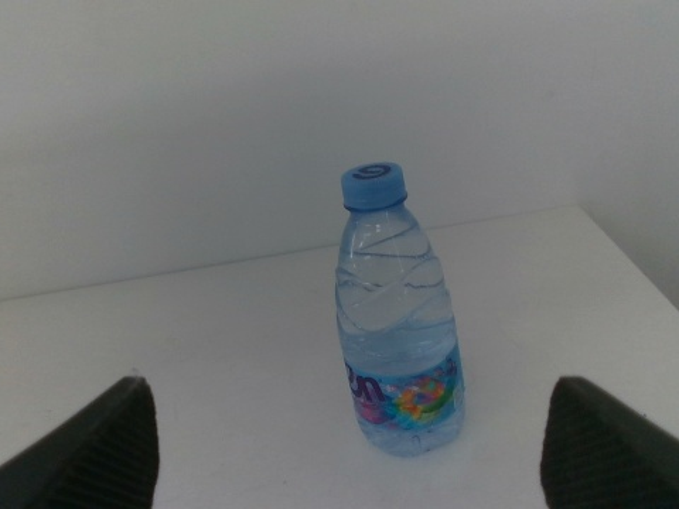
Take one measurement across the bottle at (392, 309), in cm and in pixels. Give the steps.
Actual size ≈ 6.1 cm
Endpoints: (337, 321), (448, 298)
Size in pixels = √((448 - 337)² + (321 - 298)²) = 113 px
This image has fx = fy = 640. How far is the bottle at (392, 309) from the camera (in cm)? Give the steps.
Distance from the camera = focal length · actual size / size in pixels = 640 · 6.1 / 113 = 34.5 cm
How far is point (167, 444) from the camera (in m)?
0.418
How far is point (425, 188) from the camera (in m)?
0.636
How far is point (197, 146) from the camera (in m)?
0.622
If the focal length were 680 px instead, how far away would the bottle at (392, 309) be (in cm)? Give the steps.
Distance from the camera = focal length · actual size / size in pixels = 680 · 6.1 / 113 = 36.7 cm
